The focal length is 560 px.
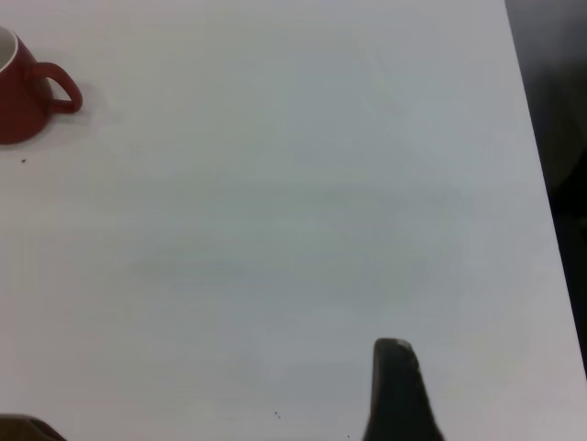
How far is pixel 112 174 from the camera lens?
0.550 meters

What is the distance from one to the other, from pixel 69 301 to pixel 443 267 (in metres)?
0.331

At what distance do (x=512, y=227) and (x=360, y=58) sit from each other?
0.249 metres

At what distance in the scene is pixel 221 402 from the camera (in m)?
0.446

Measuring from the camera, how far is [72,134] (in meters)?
0.572

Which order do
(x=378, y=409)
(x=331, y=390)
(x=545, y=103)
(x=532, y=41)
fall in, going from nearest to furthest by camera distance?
(x=378, y=409), (x=331, y=390), (x=532, y=41), (x=545, y=103)

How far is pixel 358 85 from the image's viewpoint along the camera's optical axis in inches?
23.86

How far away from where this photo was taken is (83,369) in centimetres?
45.8

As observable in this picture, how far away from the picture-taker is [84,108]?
23.15 inches

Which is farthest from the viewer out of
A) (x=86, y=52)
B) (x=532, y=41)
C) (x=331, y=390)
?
(x=532, y=41)

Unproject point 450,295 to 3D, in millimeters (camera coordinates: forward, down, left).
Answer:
(491, 61, -142)

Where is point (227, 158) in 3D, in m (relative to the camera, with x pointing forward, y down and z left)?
(0.560, -0.067, 0.062)

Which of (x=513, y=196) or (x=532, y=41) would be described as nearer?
(x=513, y=196)

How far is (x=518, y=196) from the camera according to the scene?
54.1 cm

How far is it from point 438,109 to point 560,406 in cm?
30.8

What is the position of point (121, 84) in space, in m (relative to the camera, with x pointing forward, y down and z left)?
(0.605, -0.152, 0.180)

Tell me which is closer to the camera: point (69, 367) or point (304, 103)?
point (69, 367)

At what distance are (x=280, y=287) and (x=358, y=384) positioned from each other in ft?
0.347

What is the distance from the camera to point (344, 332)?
47.5 centimetres

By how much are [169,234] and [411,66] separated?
324mm

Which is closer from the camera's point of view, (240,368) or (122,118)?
(240,368)

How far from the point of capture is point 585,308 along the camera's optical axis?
0.742 m

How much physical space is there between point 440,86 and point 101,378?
17.48 inches
